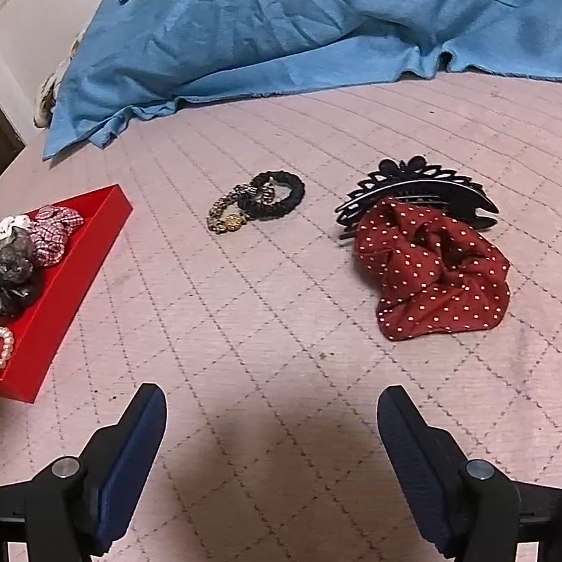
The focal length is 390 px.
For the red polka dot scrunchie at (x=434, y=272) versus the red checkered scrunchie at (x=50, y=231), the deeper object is the red checkered scrunchie.
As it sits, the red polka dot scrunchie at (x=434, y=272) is 1.4 in tall.
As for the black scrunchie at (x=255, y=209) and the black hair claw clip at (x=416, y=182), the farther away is the black scrunchie.
